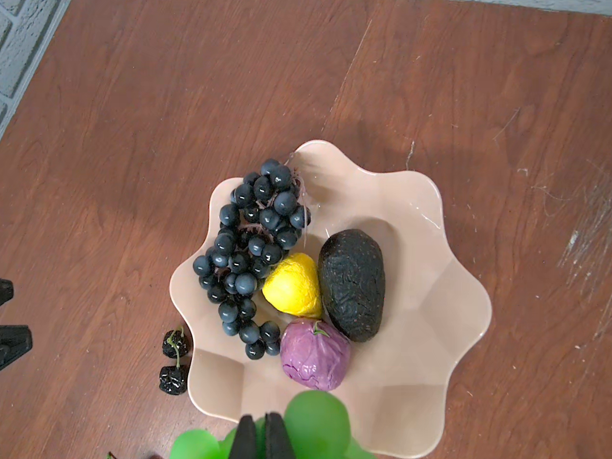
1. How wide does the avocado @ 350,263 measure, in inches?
Something like 2.1 inches.
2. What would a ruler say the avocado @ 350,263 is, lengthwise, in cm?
Somewhere around 8.9 centimetres.
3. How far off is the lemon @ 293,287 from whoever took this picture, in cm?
Around 27.9 centimetres.
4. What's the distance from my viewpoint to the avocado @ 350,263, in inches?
The depth is 10.2 inches.
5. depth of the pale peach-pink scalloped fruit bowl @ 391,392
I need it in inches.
About 10.1 inches.
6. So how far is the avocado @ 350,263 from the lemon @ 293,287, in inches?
Approximately 2.1 inches.
